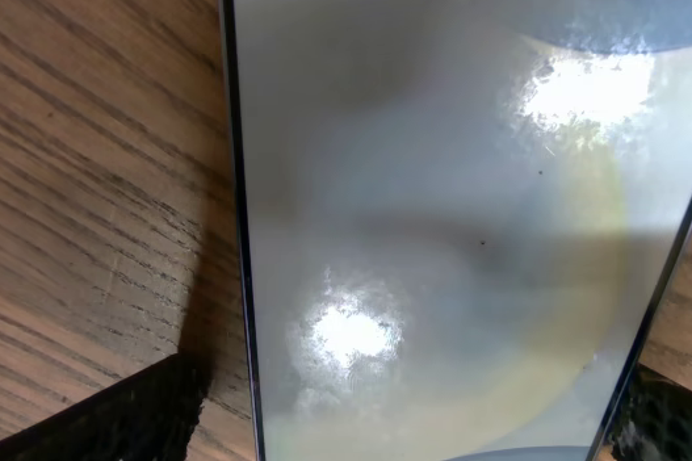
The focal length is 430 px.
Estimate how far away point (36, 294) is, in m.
0.088
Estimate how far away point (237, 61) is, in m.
0.069
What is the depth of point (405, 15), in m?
0.066
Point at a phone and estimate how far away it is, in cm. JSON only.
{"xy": [481, 130], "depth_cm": 7.3}
